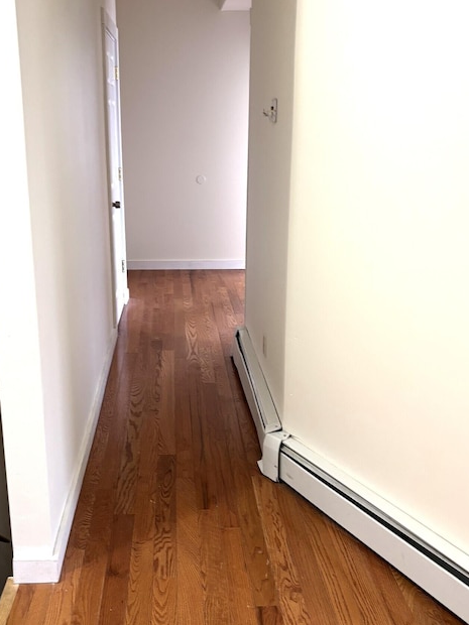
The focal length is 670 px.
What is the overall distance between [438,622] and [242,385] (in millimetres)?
1851

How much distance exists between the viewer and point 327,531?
2.38 metres

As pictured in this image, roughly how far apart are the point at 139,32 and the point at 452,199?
466cm

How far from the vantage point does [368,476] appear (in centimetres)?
235

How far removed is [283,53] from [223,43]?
3.46 metres

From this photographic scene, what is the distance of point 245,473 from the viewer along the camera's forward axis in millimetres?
2789

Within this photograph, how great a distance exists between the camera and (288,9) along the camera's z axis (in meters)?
2.59

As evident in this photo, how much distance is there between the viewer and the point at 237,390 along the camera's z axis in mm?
3667

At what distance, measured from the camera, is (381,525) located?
7.26 feet

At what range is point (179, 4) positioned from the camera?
5755 mm

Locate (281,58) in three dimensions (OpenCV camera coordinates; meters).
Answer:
(0.19, -1.04, 2.75)

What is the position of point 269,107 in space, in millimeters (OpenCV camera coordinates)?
(159, -930, 3034)

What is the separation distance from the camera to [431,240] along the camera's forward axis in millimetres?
1976

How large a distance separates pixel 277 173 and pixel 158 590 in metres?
1.70

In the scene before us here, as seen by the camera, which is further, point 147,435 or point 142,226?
point 142,226

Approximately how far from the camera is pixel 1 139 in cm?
175

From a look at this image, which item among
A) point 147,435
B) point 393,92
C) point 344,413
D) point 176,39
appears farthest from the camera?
point 176,39

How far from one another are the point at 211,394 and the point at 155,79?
3456mm

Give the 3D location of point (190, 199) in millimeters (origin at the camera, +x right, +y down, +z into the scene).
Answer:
(-415, -1060, 6249)

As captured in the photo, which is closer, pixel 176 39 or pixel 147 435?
pixel 147 435

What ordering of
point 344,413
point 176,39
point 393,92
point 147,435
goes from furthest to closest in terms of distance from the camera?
point 176,39, point 147,435, point 344,413, point 393,92

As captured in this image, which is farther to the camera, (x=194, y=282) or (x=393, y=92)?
(x=194, y=282)

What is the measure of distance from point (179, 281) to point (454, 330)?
13.8 ft
